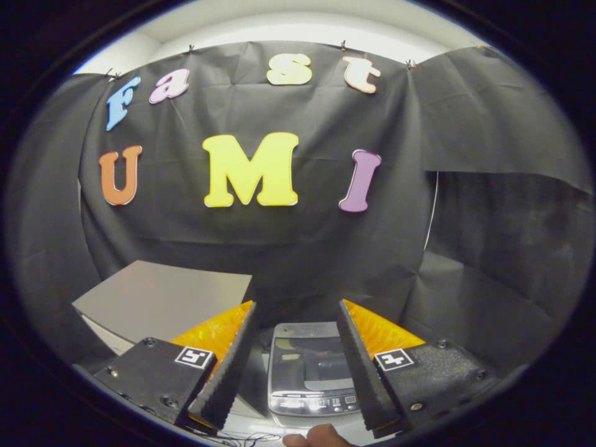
What's the length of the vector from the grey flat-topped box seen at (165, 301) to point (370, 194)? approx. 33.0 inches
What's the length of the vector from point (433, 295) to point (224, 153)? approx. 42.6 inches
What's the length of the vector from point (162, 228) to point (381, 279)? approx. 41.5 inches
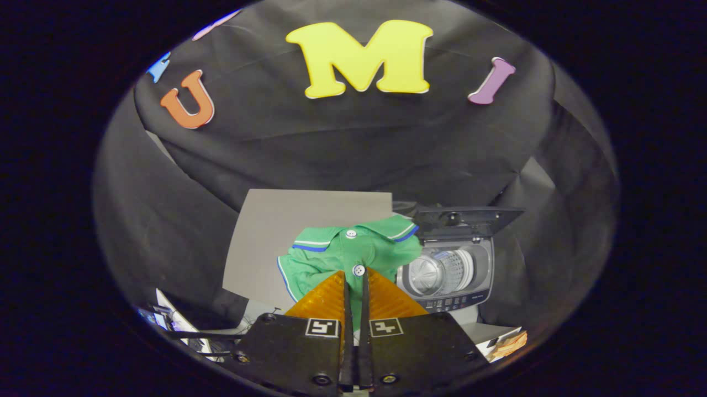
What's the length of the vector from the grey board seen at (276, 231) to point (298, 82)? approx. 18.2 inches
What's the length of the vector from point (267, 122) to point (286, 192)? approx. 14.4 inches
What's the length of the vector from the washer seen at (450, 267) to point (452, 246)? approx. 4.3 inches
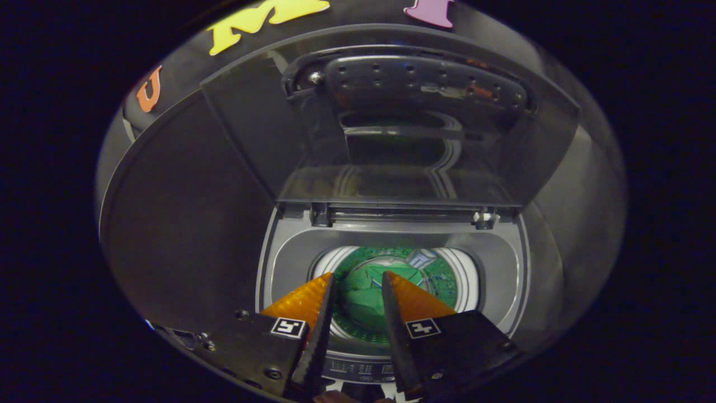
What's the length of the vector from point (367, 188) to the top-loading washing machine seen at (503, 263)? approx. 8.7 inches
What's the length of the vector from point (477, 292) to point (286, 217)? approx. 12.3 inches
What's the length of the vector from point (311, 235) to point (500, 220)? approx. 10.0 inches
